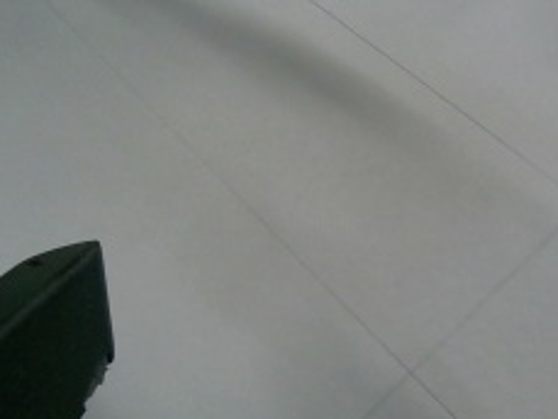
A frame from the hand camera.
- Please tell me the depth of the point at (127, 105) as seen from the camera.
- 0.23 m
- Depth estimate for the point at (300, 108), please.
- 0.22 m
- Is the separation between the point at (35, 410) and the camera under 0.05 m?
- no
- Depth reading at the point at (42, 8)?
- 0.27 m
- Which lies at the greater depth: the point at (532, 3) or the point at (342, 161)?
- the point at (532, 3)
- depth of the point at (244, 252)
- 0.19 m
